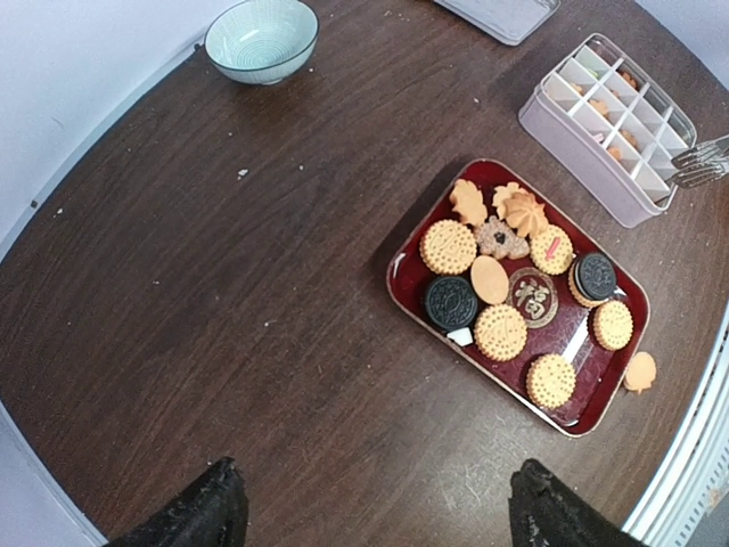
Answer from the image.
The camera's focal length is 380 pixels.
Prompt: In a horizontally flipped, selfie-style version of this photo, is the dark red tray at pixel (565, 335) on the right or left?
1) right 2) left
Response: 2

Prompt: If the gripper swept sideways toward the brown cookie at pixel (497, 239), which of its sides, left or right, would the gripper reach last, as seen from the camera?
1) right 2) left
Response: 1

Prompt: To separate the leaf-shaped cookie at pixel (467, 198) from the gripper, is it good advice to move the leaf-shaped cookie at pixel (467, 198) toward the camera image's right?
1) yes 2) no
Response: 1

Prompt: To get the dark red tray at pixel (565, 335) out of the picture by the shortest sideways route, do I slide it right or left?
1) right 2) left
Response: 1

